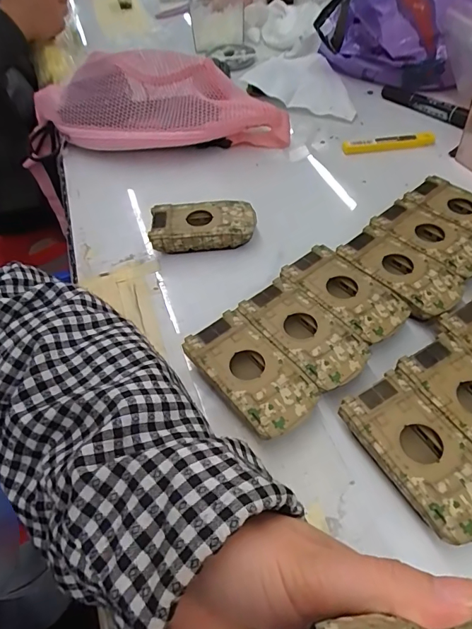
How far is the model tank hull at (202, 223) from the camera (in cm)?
40.3
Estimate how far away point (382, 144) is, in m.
0.49
